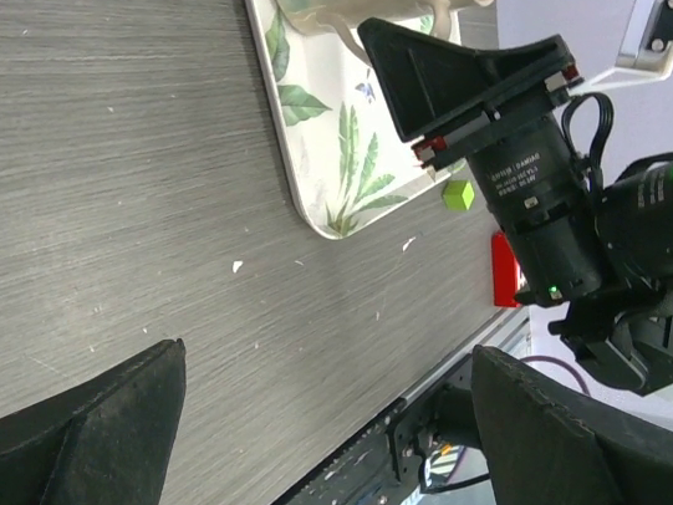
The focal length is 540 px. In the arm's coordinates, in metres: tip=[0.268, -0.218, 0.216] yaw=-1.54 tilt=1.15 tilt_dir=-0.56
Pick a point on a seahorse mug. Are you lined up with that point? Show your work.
Seahorse mug: at (326, 6)
Going straight down, the gripper lands at: (25, 315)
Gap right in the picture ~ 0.182 m
Gap up in the picture ~ 0.214 m
Picture right, in the arm's axes = (cos(yaw), sin(yaw)) = (cos(-1.54), sin(-1.54)) = (0.031, -1.000)
Picture up, in the arm's axes = (-sin(yaw), cos(yaw)) = (1.000, 0.031)
Move = gap right * picture right + gap up * picture up = 0.182 * (0.031, -1.000) + 0.214 * (1.000, 0.031) = (0.220, -0.175) m
New position = tip + move = (0.268, -0.218) + (0.220, -0.175) = (0.488, -0.393) m
Length of the move = sqrt(0.220**2 + (-0.175)**2) = 0.281 m
Lined up (within 0.02 m)? 0.281 >= 0.02, so no
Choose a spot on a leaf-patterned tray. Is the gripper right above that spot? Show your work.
Leaf-patterned tray: at (356, 174)
Going straight down, the gripper lands at: (25, 315)
Gap right in the picture ~ 0.271 m
Gap up in the picture ~ 0.111 m
Picture right, in the arm's axes = (cos(yaw), sin(yaw)) = (cos(-1.54), sin(-1.54)) = (0.031, -1.000)
Picture up, in the arm's axes = (-sin(yaw), cos(yaw)) = (1.000, 0.031)
Move = gap right * picture right + gap up * picture up = 0.271 * (0.031, -1.000) + 0.111 * (1.000, 0.031) = (0.119, -0.268) m
New position = tip + move = (0.268, -0.218) + (0.119, -0.268) = (0.387, -0.486) m
Length of the move = sqrt(0.119**2 + (-0.268)**2) = 0.293 m
Lined up (within 0.02 m)? 0.293 >= 0.02, so no
